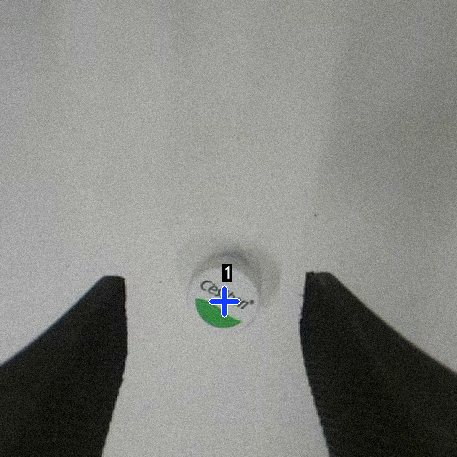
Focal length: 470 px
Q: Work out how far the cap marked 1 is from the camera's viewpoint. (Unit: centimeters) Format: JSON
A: {"answer_cm": 15.6}
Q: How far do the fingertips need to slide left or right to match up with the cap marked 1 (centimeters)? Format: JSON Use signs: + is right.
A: {"right_cm": 0.3}
